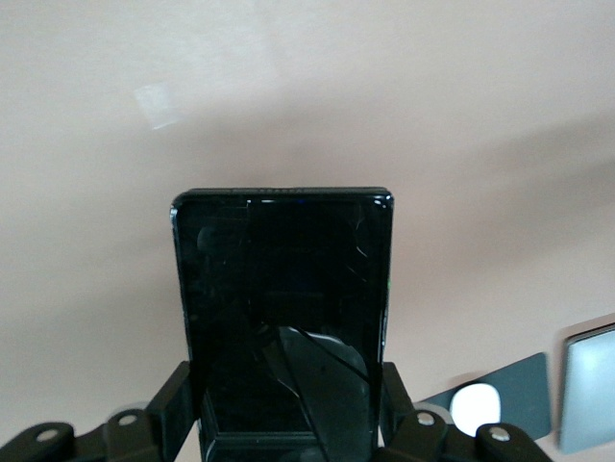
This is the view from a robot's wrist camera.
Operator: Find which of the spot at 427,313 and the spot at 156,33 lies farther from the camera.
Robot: spot at 427,313
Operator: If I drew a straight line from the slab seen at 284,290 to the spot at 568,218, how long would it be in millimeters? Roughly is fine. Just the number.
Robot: 387
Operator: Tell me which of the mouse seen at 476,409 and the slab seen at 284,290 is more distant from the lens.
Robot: mouse
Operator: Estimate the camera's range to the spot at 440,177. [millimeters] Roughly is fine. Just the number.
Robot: 346
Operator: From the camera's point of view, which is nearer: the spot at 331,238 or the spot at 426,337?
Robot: spot at 331,238
